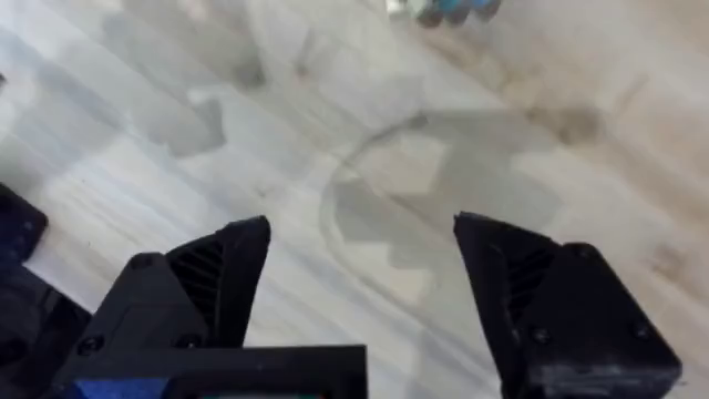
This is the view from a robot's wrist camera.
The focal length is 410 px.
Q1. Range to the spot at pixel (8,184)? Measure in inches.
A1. approximately 17.5 inches

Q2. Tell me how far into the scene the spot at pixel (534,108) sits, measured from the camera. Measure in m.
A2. approximately 0.370 meters

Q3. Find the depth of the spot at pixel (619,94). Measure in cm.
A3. approximately 35.9 centimeters

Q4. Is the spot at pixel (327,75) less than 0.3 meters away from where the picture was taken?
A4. no

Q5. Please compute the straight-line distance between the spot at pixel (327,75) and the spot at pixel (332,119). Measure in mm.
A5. approximately 41 millimeters

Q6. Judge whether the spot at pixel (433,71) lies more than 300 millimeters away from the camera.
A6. yes

